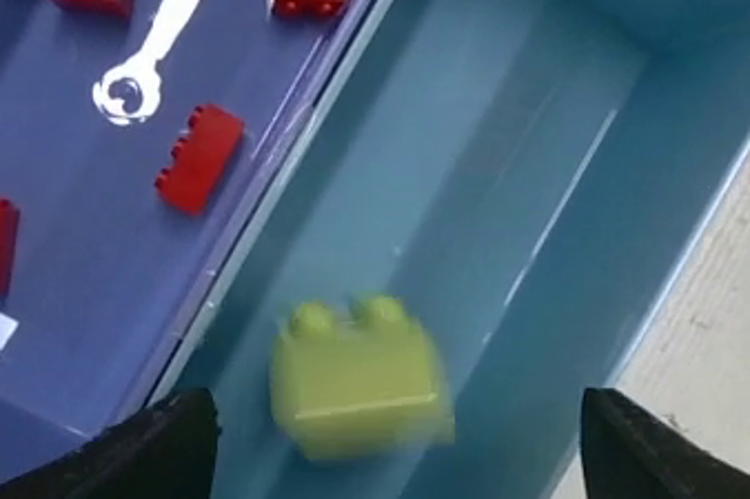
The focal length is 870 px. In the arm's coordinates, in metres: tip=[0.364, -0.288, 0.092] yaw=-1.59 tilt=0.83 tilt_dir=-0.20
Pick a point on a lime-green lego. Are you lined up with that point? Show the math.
Lime-green lego: at (358, 382)
Going straight down, the gripper lands at: (367, 376)
Offset right in the image ≈ -0.002 m
Offset up in the image ≈ -0.002 m
Image right, in the arm's axes = (cos(yaw), sin(yaw)) = (cos(-1.59), sin(-1.59)) = (-0.019, -1.000)
Image up, in the arm's axes = (-sin(yaw), cos(yaw)) = (1.000, -0.019)
Move = offset right × image right + offset up × image up = -0.002 × (-0.019, -1.000) + (-0.002) × (1.000, -0.019) = (-0.002, 0.002) m
Target = tip + move = (0.364, -0.288) + (-0.002, 0.002) = (0.362, -0.286) m
Distance to move = √((-0.002)² + 0.002²) = 0.003 m
Lined up (within 0.02 m)? 0.003 < 0.02, so yes
